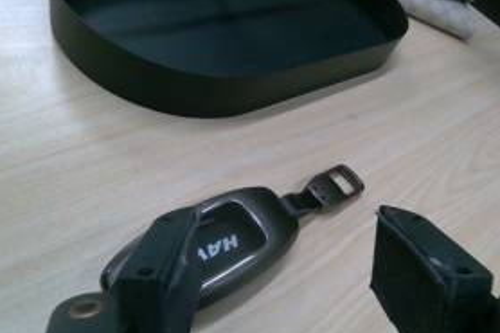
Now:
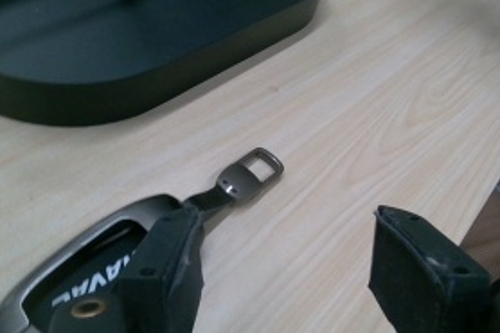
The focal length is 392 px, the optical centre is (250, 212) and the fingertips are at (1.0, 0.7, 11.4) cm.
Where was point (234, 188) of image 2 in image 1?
[323, 195]
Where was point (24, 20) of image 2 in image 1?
[138, 18]
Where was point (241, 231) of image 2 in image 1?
[325, 237]
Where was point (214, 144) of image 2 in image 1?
[302, 154]
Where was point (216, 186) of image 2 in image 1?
[306, 190]
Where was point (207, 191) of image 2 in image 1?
[299, 193]
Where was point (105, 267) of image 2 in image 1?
[207, 244]
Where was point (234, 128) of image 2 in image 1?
[319, 144]
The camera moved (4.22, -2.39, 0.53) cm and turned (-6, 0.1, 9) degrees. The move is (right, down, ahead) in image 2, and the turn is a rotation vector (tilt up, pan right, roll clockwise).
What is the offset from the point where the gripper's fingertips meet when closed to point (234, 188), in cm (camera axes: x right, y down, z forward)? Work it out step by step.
Match in image 1: (323, 195)
Lens distortion: small
Corrected for the turn = (323, 195) rotated by (6, -0.1, -9) degrees = (316, 142)
Shift in x = 316 - 234 = 82 px
Pixels from centre = 316 - 250 = 66 px
Depth = (focal length * move right - pixels from centre * move ahead) / shift = (392 * 4.22 - 66 * 0.53) / 82 = (1654.24 - 34.98) / 82 = 1619.26 / 82 = 19.7 cm
Right of the camera = (x - centre x) * depth / focal length = (234 - 250) * 19.7 / 392 = -0.8 cm
Down from the camera = (y - centre y) * depth / focal length = (188 - 212) * 19.7 / 392 = -1.2 cm
Offset = (right, down, depth) - fingertips = (-0.8, -1.2, 19.7) - (1.0, 0.7, 11.4) = (-1.8, -1.9, 8.3) cm
If I closed now, would that point be between the fingertips? no
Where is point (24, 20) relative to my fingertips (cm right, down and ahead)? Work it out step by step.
Match in image 1: (138, 18)
Lens distortion: small
Corrected for the turn = (138, 18) rotated by (6, -0.1, -9) degrees = (97, -14)
Shift in x = 97 - 24 = 73 px
Pixels from centre = 97 - 250 = -153 px
Depth = (focal length * move right - pixels from centre * move ahead) / shift = (392 * 4.22 - (-153) * 0.53) / 73 = (1654.24 - (-81.09)) / 73 = 1735.33 / 73 = 23.8 cm
Right of the camera ≈ -13.9 cm
Down from the camera ≈ -11.8 cm
Offset = (right, down, depth) - fingertips = (-13.9, -11.8, 23.8) - (1.0, 0.7, 11.4) = (-14.9, -12.5, 12.4) cm
If I closed now, would that point be between the fingertips? no
